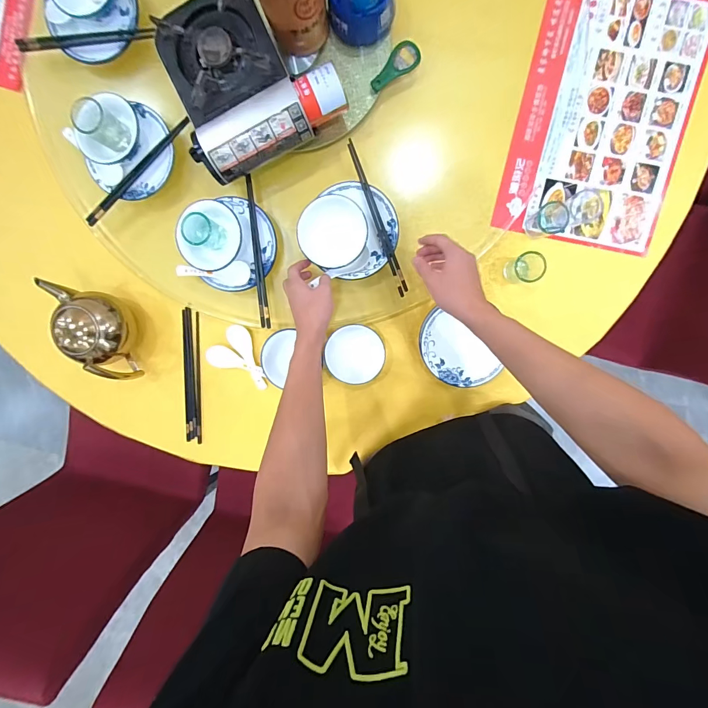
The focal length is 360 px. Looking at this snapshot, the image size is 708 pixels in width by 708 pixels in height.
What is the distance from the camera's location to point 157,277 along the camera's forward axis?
70.7cm

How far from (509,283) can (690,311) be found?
0.484 metres

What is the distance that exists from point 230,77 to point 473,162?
43.4cm

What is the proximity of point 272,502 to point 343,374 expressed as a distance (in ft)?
1.009

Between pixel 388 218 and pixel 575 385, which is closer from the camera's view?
pixel 575 385

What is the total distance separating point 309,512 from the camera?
38.5 centimetres

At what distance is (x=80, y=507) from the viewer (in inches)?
45.11

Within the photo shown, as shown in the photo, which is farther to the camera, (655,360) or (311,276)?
(655,360)

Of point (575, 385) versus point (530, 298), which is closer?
point (575, 385)

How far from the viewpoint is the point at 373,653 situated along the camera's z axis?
0.732ft

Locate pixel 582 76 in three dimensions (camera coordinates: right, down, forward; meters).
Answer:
(0.394, -0.480, 0.617)

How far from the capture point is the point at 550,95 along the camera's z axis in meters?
0.622

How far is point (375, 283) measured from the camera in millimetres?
671

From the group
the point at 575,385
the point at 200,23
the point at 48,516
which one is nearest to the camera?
the point at 575,385

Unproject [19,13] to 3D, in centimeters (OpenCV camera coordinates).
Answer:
(-63.8, -65.0, 68.2)

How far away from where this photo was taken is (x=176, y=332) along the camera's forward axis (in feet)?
2.356

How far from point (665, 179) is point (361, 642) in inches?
32.78

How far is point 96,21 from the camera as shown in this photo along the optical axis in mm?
627

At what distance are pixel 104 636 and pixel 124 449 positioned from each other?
1.481 metres

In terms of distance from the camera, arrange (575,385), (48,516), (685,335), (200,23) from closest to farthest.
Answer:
(575,385)
(200,23)
(685,335)
(48,516)

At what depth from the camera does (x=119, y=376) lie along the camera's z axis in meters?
0.696

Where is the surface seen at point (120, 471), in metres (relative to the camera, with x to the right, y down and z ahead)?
(-0.815, 0.410, 1.247)

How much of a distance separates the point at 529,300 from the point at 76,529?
1.453 meters
